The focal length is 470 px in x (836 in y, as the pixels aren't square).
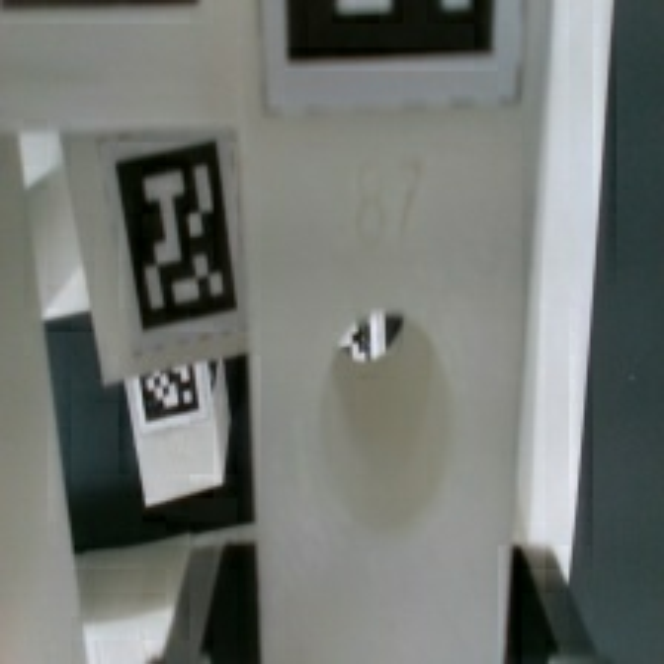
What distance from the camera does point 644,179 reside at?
199 millimetres

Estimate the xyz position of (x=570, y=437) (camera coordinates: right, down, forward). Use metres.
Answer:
(0.091, 0.024, 0.184)

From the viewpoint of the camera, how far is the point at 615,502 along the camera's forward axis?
9.16 inches

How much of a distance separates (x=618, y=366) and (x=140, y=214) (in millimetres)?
212

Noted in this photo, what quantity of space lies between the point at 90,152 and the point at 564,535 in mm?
180

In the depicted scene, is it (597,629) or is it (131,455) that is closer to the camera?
(131,455)

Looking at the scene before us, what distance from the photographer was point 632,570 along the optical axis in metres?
0.24

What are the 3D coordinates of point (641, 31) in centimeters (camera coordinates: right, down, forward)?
(12.2, -6.6, 18.7)

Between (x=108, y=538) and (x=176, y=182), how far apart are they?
0.17m

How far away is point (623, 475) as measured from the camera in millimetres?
230

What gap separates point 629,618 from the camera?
0.815 ft

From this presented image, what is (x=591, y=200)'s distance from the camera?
16.3 centimetres

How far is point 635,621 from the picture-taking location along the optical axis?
0.817 feet

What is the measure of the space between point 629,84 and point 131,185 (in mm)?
193

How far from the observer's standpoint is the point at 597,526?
0.23 m

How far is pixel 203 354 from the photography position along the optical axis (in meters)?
0.09

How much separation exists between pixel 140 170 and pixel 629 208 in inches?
7.85

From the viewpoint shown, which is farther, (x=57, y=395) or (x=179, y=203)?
(x=57, y=395)

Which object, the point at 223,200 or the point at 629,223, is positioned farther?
the point at 629,223

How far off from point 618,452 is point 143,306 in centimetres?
22.3

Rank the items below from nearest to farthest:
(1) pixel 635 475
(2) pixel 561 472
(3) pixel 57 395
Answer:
1. (2) pixel 561 472
2. (3) pixel 57 395
3. (1) pixel 635 475

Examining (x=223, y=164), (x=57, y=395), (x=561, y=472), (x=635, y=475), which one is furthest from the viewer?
(x=635, y=475)

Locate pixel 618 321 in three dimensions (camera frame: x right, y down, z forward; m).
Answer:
(0.127, -0.001, 0.213)
